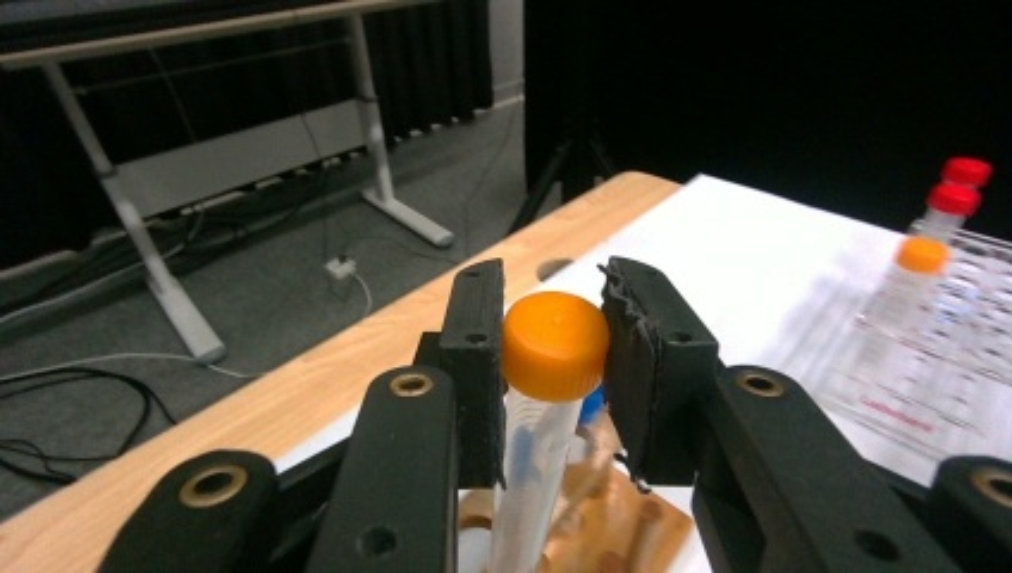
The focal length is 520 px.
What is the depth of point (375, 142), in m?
1.719
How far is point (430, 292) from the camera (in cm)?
49.0
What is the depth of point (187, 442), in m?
0.359
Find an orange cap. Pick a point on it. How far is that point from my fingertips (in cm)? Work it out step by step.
Where the fingertips would meet: pixel (549, 321), depth: about 11.4 cm
Orange cap: pixel (552, 325), depth: about 8.7 cm
Ahead = object depth - fingertip depth = 8.7 - 11.4 = -2.7 cm
Right of the fingertips: about -0.2 cm
Down from the fingertips: about -0.1 cm
Distance = sqrt(ahead^2 + right^2 + down^2) = sqrt((-2.7)^2 + (-0.2)^2 + (-0.1)^2) = 2.7 cm
